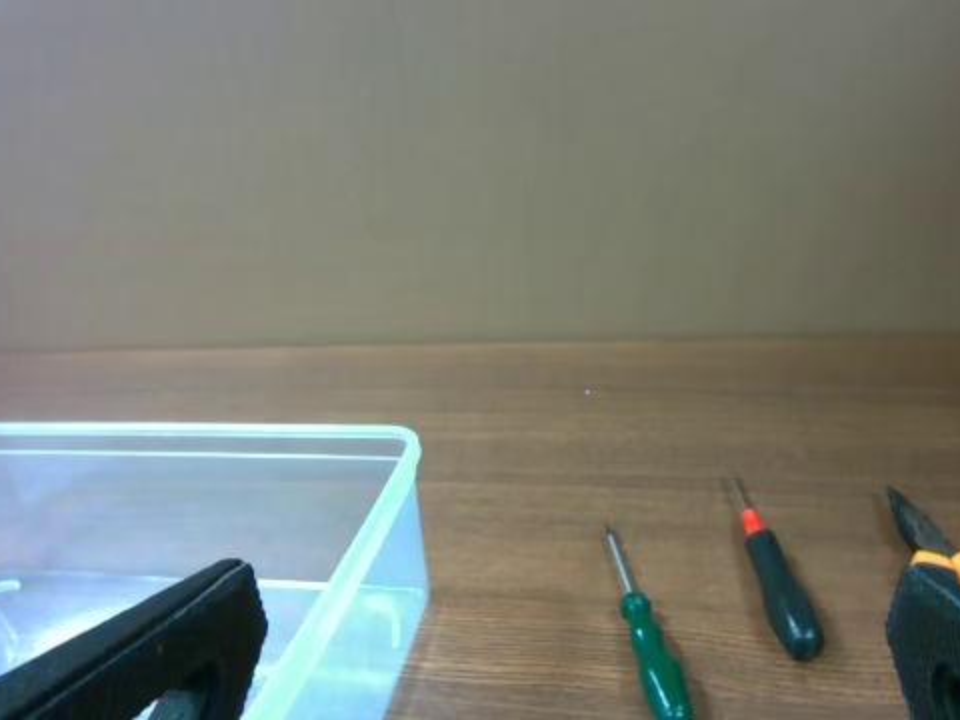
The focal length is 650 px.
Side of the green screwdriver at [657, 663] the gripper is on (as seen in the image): left
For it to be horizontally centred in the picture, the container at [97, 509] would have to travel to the right.
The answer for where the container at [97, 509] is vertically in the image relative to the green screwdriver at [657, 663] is up.
